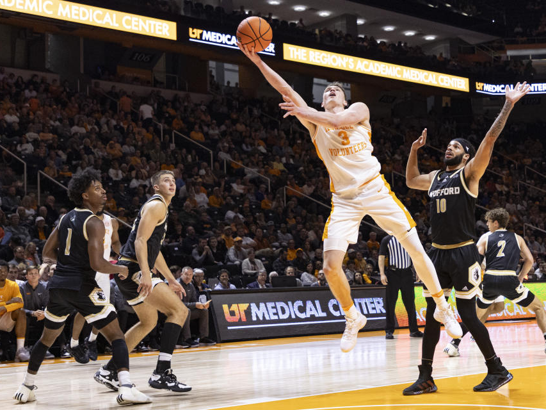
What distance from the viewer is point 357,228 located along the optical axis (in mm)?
5868

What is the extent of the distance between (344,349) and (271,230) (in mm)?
11004

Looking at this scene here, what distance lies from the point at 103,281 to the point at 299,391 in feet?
14.0

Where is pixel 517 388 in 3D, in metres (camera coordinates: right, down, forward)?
(1.98, 1.49, 5.46)

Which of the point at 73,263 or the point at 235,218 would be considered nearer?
the point at 73,263

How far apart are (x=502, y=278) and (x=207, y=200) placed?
9.86 m

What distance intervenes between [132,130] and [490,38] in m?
19.0

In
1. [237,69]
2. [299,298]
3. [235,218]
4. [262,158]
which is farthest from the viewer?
[237,69]

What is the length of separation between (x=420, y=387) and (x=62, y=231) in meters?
3.17

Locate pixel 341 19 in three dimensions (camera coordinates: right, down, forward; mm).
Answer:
(2759, -7463, 27273)

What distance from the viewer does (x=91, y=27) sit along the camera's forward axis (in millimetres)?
16069

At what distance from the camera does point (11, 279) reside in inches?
378

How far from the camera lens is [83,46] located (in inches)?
898

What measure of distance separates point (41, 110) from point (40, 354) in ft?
41.4

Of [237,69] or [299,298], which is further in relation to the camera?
[237,69]

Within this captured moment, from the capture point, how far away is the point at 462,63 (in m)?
25.5

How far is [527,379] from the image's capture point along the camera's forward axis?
5.97 metres

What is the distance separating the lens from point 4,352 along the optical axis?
30.7 feet

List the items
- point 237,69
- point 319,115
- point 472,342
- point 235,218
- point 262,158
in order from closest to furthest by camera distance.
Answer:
1. point 319,115
2. point 472,342
3. point 235,218
4. point 262,158
5. point 237,69

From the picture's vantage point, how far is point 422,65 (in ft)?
76.5

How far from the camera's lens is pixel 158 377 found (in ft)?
19.5

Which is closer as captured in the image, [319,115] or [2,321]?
[319,115]

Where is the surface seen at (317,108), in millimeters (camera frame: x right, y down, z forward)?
(1668, -3636, 25571)
